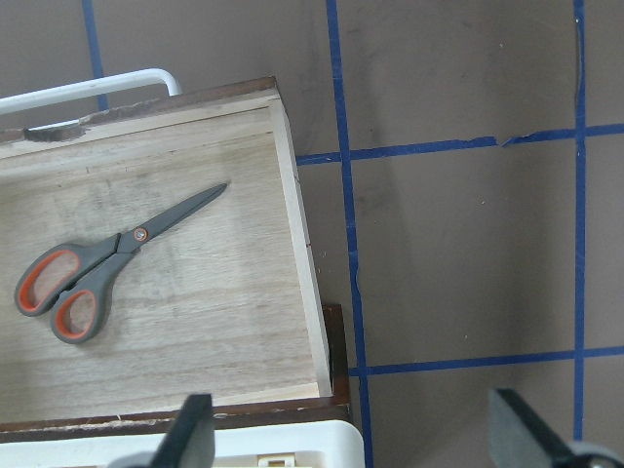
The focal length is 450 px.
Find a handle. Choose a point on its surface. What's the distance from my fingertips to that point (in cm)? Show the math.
Where the fingertips would meet: at (347, 398), depth ~ 16.0 cm
Handle: at (88, 257), depth ~ 36.8 cm
Forward = object depth - fingertip depth = 36.8 - 16.0 = 20.8 cm
Right of the fingertips ~ -19.5 cm
Down from the fingertips ~ -4.0 cm
Distance = sqrt(forward**2 + right**2 + down**2) = sqrt(20.8**2 + (-19.5)**2 + (-4.0)**2) = 28.8 cm
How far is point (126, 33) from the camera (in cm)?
45.1
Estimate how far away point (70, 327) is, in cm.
37.7
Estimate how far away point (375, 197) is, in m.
0.467
